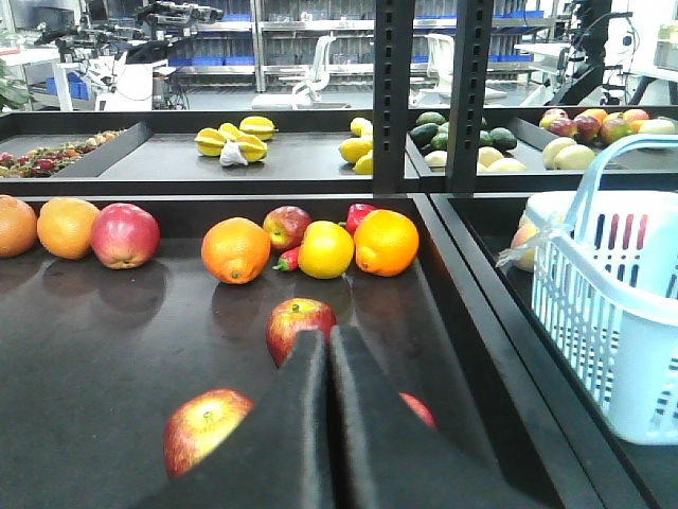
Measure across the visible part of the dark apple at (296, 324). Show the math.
Physical size ≈ 7.2 cm
Edge pixels: (267, 341), (330, 307)
Apparent size = sqrt((330 - 267)^2 + (341 - 307)^2) = 72 px
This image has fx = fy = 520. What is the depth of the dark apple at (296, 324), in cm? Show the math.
Distance from the camera = focal length * physical size / apparent size = 520 * 7.2 / 72 = 52.0 cm
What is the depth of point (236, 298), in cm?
69.9
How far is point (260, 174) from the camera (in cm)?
123.1
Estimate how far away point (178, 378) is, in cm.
54.4
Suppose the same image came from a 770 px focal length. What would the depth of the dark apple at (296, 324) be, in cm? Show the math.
Distance from the camera = focal length * physical size / apparent size = 770 * 7.2 / 72 = 77.0 cm
